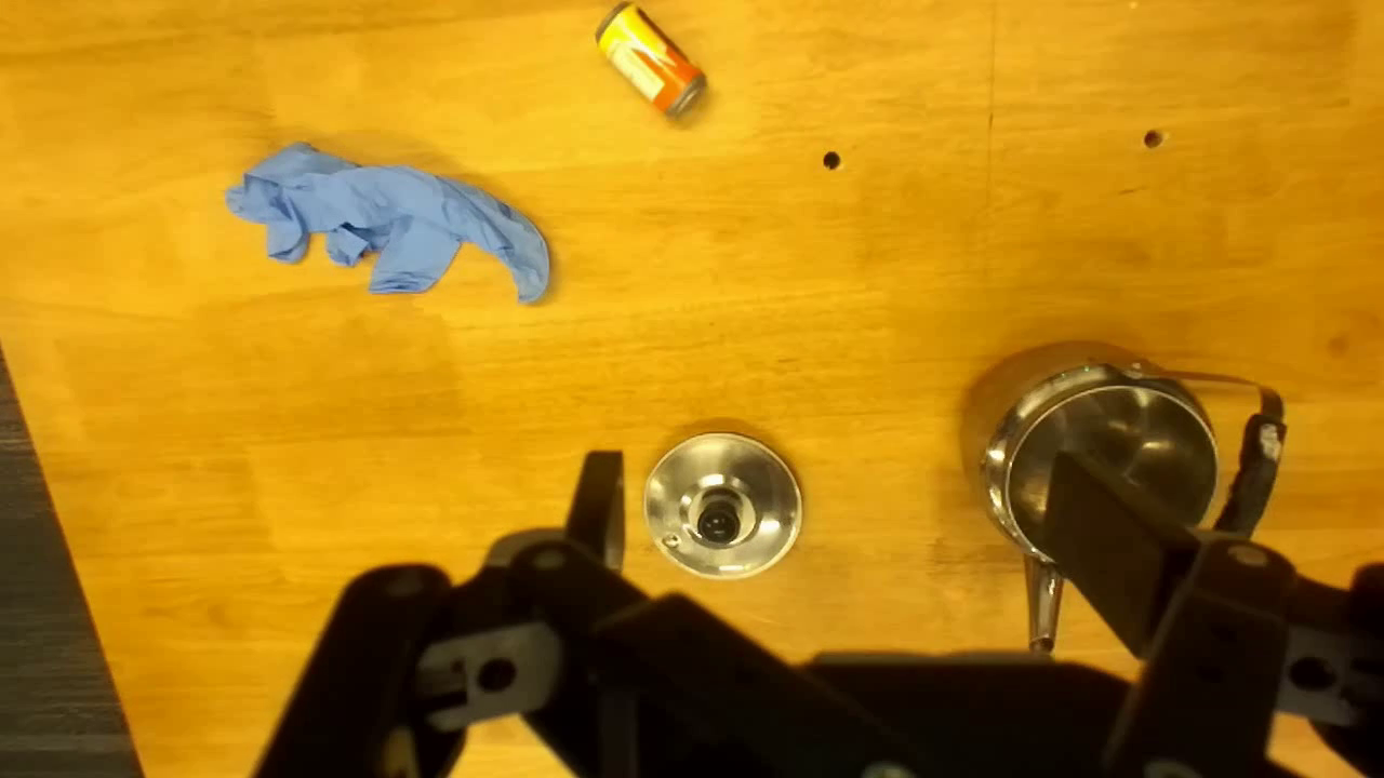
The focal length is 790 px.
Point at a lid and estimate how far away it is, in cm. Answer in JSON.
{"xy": [722, 507], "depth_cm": 45.5}
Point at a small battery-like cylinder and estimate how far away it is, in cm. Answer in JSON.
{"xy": [649, 59], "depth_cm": 38.4}
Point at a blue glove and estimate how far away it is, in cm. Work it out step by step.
Pixel: (400, 216)
Opposite edges: (226, 193), (550, 266)
Apparent size = sqrt((550 - 226)^2 + (266 - 193)^2) = 332 px
Actual size ≈ 18.3 cm
Distance from the camera = focal length * actual size / apparent size = 790 * 18.3 / 332 = 43.5 cm
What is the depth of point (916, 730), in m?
0.08
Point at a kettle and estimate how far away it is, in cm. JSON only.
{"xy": [1162, 443], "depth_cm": 37.2}
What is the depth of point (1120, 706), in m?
0.08
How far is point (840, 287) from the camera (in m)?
0.44
